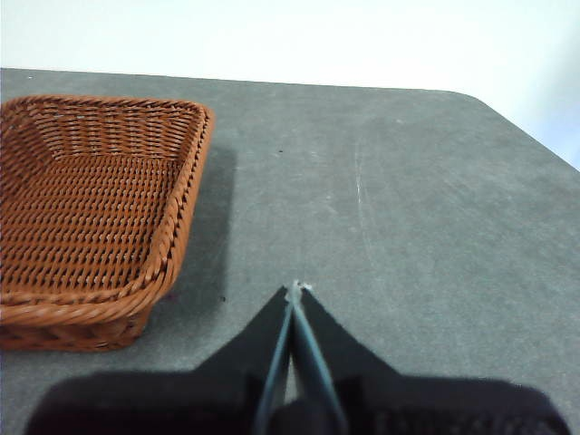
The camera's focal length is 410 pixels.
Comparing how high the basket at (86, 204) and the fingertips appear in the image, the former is higher.
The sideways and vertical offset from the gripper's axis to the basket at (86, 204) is 0.178m to the left and 0.044m down.
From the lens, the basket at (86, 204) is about 0.348m away.
